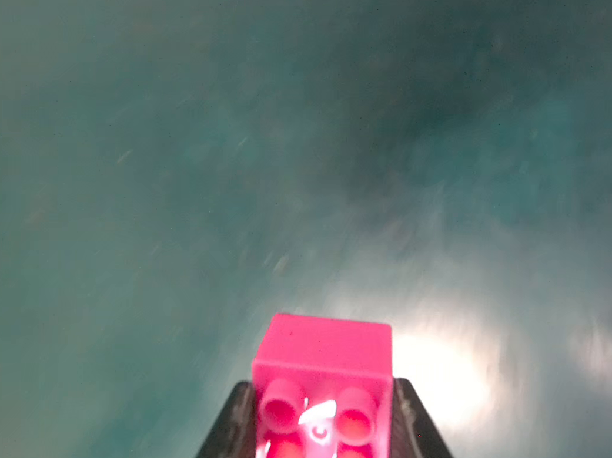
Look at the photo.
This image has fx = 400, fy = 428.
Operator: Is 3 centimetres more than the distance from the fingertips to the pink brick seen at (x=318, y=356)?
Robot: Yes.
